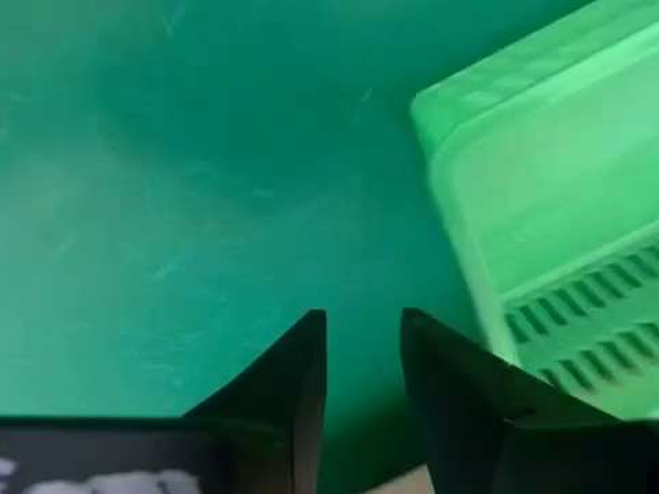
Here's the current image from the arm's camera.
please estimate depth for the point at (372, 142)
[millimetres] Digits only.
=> 134
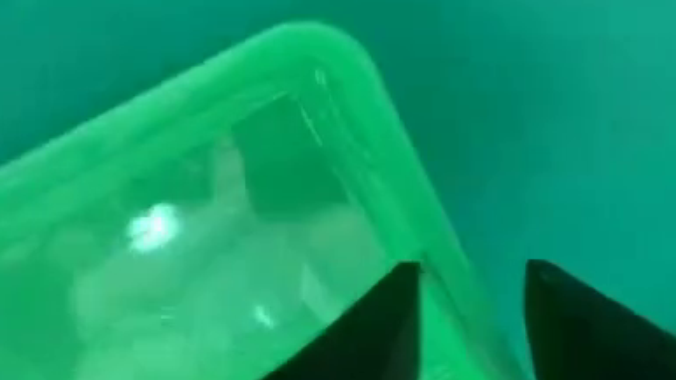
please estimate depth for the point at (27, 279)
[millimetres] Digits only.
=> 136
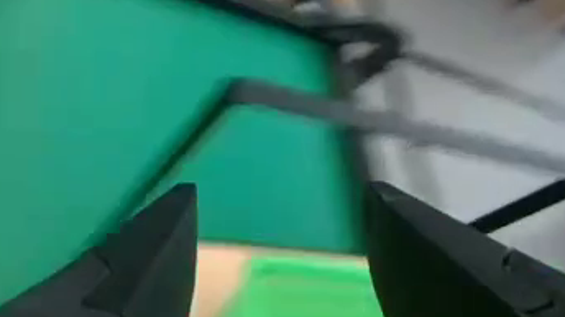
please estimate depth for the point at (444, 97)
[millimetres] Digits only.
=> 2297
